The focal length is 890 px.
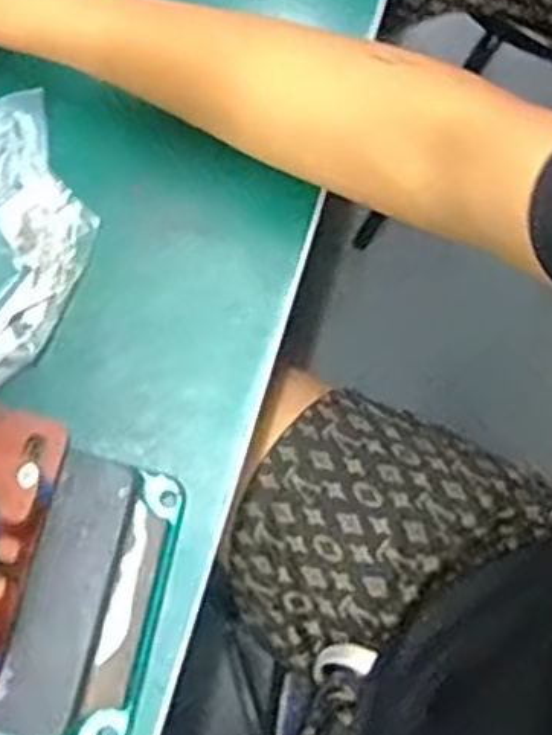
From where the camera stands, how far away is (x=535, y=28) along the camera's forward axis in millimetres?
836

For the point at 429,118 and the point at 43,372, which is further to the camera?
the point at 43,372

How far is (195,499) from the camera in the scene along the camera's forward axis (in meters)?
0.428

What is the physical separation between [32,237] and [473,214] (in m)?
0.210

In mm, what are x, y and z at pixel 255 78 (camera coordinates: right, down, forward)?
(-8, -133, 395)

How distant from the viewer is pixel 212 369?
1.471 ft

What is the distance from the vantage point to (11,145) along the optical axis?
1.468 feet

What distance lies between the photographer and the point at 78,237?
44.1 centimetres

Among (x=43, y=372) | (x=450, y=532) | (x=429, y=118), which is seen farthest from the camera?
(x=450, y=532)

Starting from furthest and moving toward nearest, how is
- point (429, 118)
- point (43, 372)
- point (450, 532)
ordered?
point (450, 532) > point (43, 372) > point (429, 118)

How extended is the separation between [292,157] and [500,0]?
20.31 inches

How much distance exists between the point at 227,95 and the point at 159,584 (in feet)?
0.725

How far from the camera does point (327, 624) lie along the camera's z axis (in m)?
0.609

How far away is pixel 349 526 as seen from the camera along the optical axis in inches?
23.56

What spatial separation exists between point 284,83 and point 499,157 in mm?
101

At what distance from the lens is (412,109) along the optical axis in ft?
1.228

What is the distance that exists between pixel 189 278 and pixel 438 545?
0.242m

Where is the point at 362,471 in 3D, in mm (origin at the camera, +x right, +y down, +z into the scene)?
(53, 61, 610)

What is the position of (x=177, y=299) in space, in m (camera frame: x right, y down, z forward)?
(-0.050, -0.036, 0.454)

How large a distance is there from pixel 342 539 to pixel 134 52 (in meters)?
0.337

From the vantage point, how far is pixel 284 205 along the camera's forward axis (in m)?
0.471

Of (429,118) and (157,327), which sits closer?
(429,118)
